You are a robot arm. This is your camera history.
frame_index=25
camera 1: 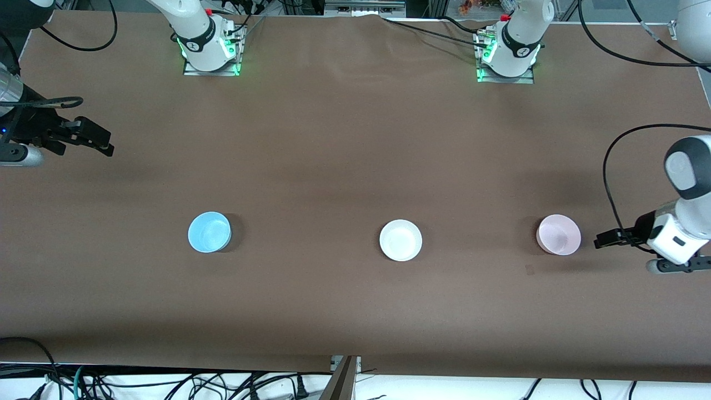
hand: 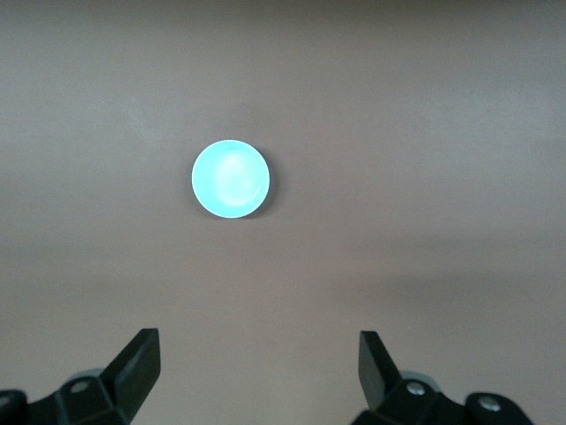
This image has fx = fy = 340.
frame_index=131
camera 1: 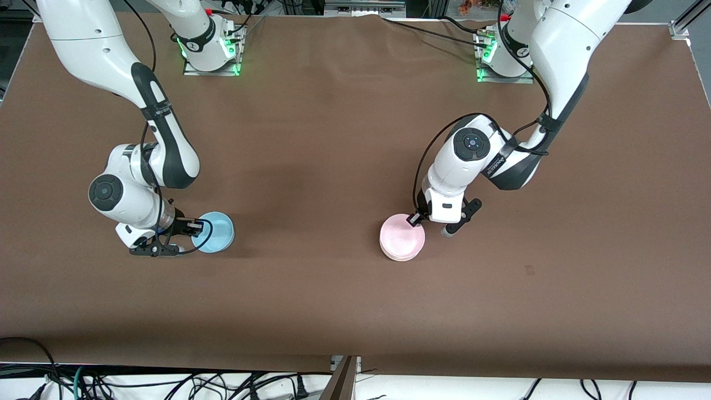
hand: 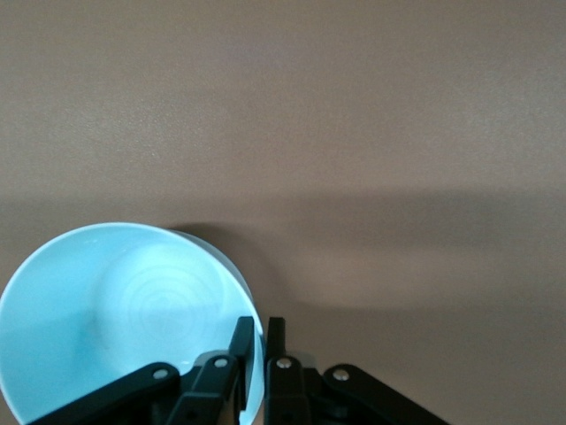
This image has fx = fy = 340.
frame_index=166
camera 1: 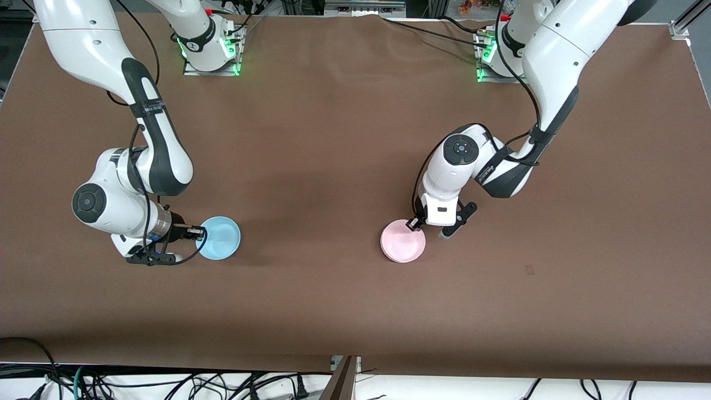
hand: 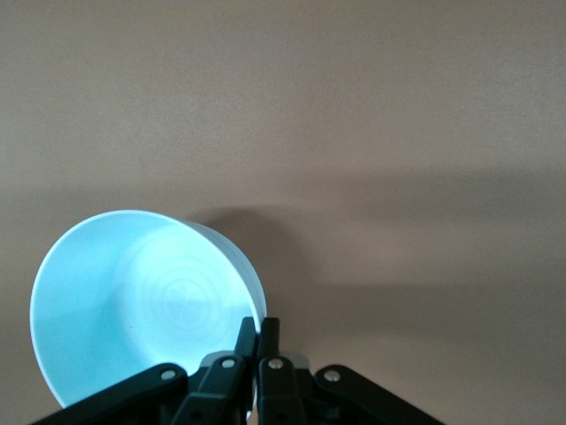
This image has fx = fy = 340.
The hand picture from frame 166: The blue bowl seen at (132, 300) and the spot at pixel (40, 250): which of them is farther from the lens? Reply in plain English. From the camera's viewpoint, the farther of the blue bowl seen at (132, 300) and the spot at pixel (40, 250) is the spot at pixel (40, 250).
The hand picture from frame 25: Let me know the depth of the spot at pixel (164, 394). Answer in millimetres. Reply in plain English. The range from the camera to the spot at pixel (164, 394) is 618 mm.
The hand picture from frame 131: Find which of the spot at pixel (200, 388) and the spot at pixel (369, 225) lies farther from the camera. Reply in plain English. When the spot at pixel (200, 388) and the spot at pixel (369, 225) are compared by camera distance, the farther is the spot at pixel (369, 225).
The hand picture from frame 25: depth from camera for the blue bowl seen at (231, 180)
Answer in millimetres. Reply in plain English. By my estimate, the blue bowl seen at (231, 180) is 567 mm from the camera.
